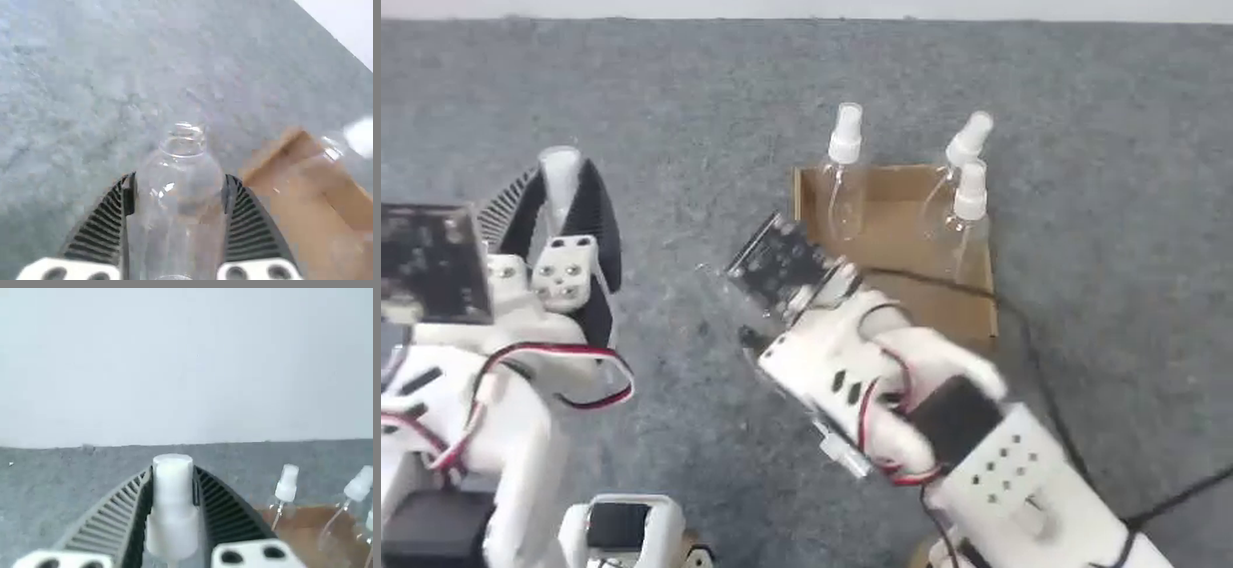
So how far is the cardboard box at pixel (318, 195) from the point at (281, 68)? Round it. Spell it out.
Seventeen centimetres

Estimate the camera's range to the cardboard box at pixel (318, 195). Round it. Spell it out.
Twenty-nine centimetres

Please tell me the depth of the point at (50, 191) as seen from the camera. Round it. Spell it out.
Twenty-four centimetres

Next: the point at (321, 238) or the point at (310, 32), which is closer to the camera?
The point at (321, 238)

